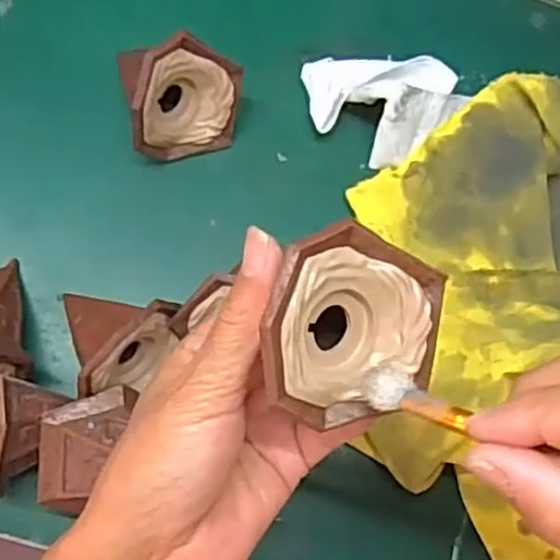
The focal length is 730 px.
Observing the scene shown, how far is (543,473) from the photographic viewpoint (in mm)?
176

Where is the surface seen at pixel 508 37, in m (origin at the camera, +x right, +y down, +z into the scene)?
(0.140, -0.147, 0.456)

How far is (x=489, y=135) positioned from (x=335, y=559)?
257 mm

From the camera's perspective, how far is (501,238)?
0.417 metres

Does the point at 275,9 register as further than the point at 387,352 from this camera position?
Yes

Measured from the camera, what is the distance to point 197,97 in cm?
41.6

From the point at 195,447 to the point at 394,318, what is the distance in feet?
0.258

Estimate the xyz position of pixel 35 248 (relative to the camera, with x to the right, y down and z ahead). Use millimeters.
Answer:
(-131, -15, 408)

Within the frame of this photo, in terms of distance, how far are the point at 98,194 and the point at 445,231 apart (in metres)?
0.196

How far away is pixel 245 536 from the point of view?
0.255m

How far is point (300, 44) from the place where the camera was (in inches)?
17.54

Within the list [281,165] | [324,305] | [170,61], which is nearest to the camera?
[324,305]

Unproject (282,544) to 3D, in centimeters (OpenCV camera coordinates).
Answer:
(0.1, 14.1, 37.6)

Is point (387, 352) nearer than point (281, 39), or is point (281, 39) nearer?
point (387, 352)

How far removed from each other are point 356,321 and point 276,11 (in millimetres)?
267

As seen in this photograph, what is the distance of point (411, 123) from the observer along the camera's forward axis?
1.369 feet

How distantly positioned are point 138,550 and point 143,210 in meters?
0.223

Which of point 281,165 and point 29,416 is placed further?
point 281,165

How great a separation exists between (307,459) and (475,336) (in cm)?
12.6

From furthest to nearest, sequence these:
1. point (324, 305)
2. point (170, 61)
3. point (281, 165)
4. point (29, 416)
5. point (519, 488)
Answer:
point (281, 165)
point (170, 61)
point (29, 416)
point (324, 305)
point (519, 488)

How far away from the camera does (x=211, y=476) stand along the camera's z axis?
0.792 feet

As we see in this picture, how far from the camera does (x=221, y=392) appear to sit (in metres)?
0.240

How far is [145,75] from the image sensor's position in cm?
38.2
